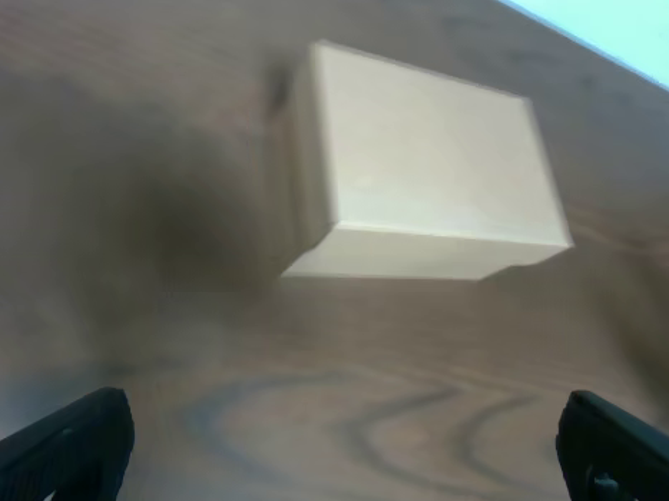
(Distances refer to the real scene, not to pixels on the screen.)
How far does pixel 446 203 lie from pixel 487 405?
0.19m

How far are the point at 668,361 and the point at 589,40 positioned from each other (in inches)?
18.94

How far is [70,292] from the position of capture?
28.5 centimetres

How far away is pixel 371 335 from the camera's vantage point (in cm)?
36.3

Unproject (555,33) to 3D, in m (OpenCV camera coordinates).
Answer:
(0.319, -0.314, 0.662)

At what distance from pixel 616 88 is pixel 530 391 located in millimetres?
522

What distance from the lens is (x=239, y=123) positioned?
37.9 cm

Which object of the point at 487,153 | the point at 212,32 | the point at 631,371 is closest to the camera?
the point at 487,153

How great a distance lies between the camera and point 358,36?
478 millimetres

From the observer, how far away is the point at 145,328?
295 mm

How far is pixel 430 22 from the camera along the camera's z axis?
541 mm

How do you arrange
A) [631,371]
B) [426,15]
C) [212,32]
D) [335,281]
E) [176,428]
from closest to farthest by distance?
1. [176,428]
2. [335,281]
3. [212,32]
4. [631,371]
5. [426,15]

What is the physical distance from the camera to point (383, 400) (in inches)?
13.73

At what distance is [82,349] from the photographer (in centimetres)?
27.7

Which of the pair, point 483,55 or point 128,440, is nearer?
point 128,440

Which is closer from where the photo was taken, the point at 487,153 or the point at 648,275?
the point at 487,153

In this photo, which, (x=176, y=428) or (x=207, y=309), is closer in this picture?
(x=176, y=428)

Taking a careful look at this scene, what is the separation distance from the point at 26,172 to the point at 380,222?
0.745 feet

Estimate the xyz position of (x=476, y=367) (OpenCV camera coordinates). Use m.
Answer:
(0.122, 0.100, 0.396)

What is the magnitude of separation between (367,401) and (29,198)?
0.26 metres

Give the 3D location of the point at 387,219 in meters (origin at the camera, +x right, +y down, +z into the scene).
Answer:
(0.032, -0.018, 0.277)

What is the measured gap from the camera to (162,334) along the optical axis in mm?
299

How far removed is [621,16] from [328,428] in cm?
71.1
